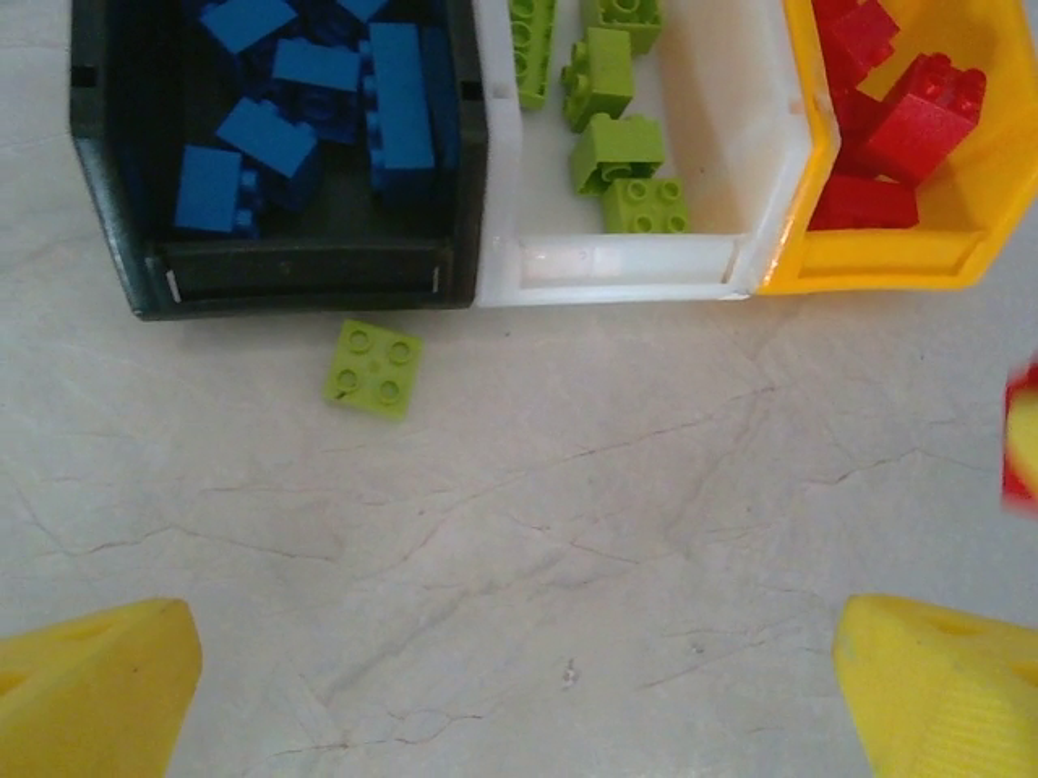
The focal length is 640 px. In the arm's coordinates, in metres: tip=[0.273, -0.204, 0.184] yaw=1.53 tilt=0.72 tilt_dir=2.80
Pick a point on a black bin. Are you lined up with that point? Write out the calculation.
Black bin: pixel (294, 276)
Where the gripper would land if lowered vertically: (406, 574)
Offset right in the picture ~ -0.046 m
Offset up in the picture ~ 0.104 m
Picture right, in the arm's axes = (cos(yaw), sin(yaw)) = (cos(1.53), sin(1.53)) = (0.041, 0.999)
Picture up, in the arm's axes = (-sin(yaw), cos(yaw)) = (-0.999, 0.041)
Move = offset right * picture right + offset up * picture up = -0.046 * (0.041, 0.999) + 0.104 * (-0.999, 0.041) = (-0.106, -0.042) m
Goal = tip + move = (0.273, -0.204) + (-0.106, -0.042) = (0.167, -0.246) m
Distance to move = sqrt((-0.106)**2 + (-0.042)**2) = 0.114 m
Lined up (within 0.02 m)? 0.114 >= 0.02, so no
